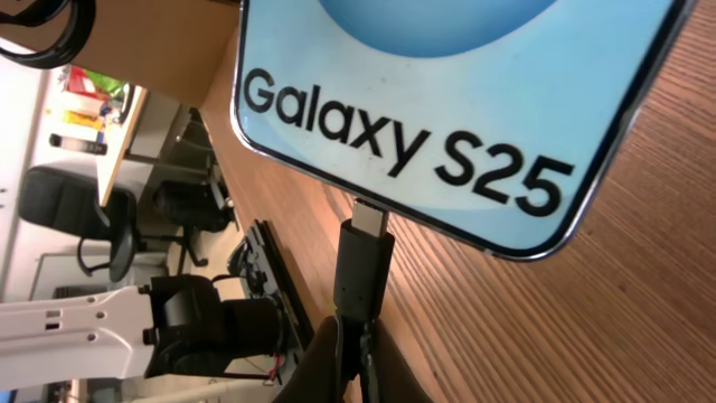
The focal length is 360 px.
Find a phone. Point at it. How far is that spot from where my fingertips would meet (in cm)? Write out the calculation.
Where the fingertips would meet: pixel (353, 333), depth ≈ 9.5 cm
Phone: pixel (451, 106), depth ≈ 5.6 cm
Ahead = object depth − fingertip depth = 5.6 − 9.5 = -3.9 cm
Right of the fingertips ≈ 1.5 cm
Down from the fingertips ≈ -4.9 cm
Distance = √(ahead² + right² + down²) = √((-3.9)² + 1.5² + (-4.9)²) = 6.4 cm
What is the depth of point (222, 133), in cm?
67.0
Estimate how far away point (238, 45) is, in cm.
7.4
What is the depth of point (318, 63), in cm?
6.6
